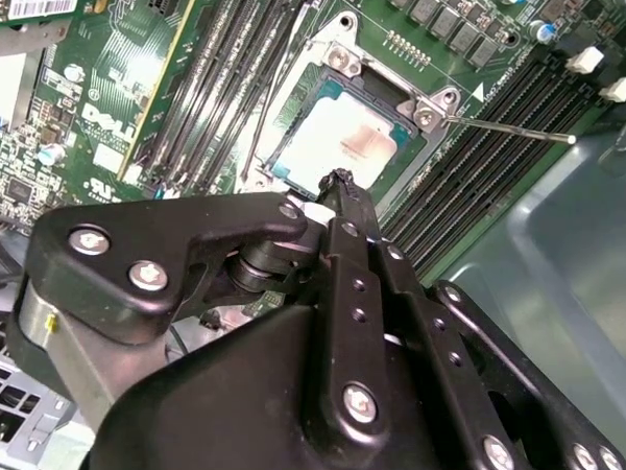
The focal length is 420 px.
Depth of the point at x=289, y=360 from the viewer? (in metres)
0.076 m.

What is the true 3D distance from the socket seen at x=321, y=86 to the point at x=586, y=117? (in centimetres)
12.1 cm.

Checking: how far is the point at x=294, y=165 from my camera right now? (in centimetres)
19.8 cm.

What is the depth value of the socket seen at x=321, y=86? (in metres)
0.181 m.

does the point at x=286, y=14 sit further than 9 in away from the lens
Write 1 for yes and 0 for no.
0

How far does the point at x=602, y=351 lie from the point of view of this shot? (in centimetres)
13.8 cm.

